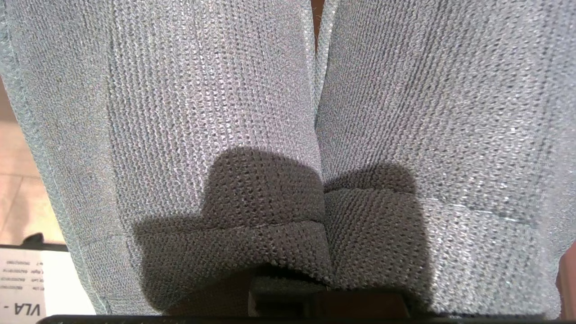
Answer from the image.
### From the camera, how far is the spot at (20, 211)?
0.619 metres

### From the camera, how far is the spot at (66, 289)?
0.361 metres

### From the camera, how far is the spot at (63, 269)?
0.366 metres

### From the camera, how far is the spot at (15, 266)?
0.364 metres

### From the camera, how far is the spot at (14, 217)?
0.615 metres

